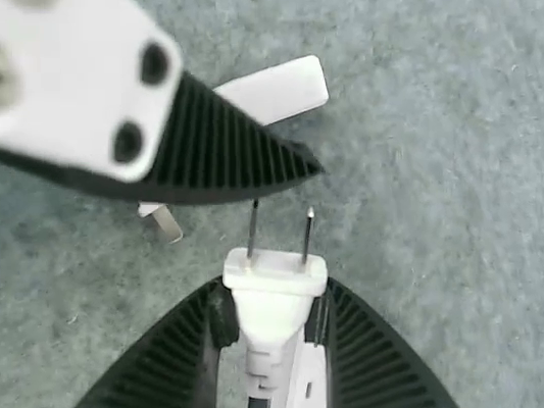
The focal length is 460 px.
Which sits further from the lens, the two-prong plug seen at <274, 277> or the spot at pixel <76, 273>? The spot at pixel <76, 273>
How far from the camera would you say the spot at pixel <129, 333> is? 20.5 cm
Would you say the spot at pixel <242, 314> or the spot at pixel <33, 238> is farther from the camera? The spot at pixel <33, 238>
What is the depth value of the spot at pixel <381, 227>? 23.2 cm
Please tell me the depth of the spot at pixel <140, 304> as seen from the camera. 20.6 cm
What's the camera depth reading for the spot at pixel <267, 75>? 18.7 cm
